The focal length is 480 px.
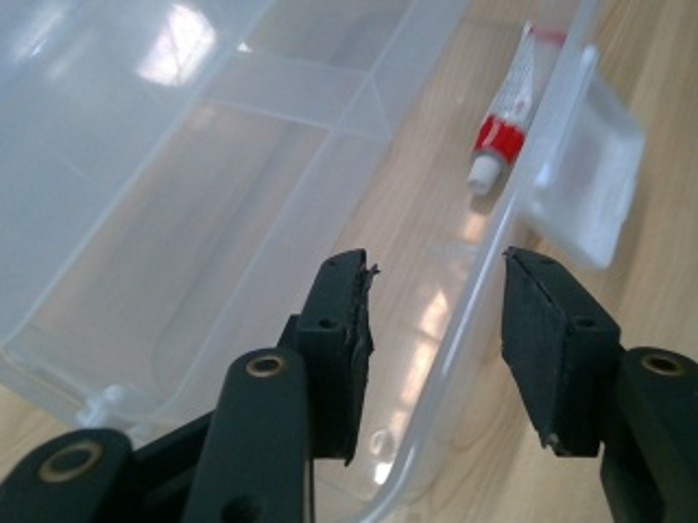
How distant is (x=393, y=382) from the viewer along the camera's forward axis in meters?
0.235

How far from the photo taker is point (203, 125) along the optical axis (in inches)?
13.93

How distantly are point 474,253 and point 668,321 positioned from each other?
0.319 feet

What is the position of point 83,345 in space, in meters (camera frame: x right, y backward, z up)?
(-0.161, -0.302, -0.051)

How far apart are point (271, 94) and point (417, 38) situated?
0.112 metres

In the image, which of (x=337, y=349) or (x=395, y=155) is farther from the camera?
(x=395, y=155)

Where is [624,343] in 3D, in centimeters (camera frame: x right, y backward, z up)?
(12.9, -21.0, -3.8)

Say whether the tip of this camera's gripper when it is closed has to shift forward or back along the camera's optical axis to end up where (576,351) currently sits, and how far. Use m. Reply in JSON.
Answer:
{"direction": "back", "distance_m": 0.042}

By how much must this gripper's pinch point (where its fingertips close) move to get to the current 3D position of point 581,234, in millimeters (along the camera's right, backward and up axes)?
(70, -63, 18)

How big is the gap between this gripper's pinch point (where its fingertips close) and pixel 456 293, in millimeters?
138

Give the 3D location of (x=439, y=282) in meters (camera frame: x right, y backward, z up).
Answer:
(0.049, -0.250, -0.011)

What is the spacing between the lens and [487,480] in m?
0.204

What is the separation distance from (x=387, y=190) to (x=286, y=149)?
82 mm

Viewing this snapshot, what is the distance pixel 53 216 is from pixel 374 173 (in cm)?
23.3

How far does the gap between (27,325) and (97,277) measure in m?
0.053

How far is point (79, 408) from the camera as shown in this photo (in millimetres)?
283

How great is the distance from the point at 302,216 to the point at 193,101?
0.149 metres

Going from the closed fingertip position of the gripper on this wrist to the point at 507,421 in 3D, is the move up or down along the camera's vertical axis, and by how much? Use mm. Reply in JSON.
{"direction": "down", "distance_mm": 66}

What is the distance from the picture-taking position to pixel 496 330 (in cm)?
23.1

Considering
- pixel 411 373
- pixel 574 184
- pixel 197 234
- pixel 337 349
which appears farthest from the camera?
pixel 197 234

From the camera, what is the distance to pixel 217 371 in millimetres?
267

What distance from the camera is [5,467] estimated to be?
281 mm

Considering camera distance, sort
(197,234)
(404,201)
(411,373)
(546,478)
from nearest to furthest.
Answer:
(546,478) → (411,373) → (404,201) → (197,234)

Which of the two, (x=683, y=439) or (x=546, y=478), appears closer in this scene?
(x=683, y=439)

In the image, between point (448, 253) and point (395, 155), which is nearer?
point (448, 253)

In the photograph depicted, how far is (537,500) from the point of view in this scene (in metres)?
0.195

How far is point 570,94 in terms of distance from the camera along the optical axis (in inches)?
6.39
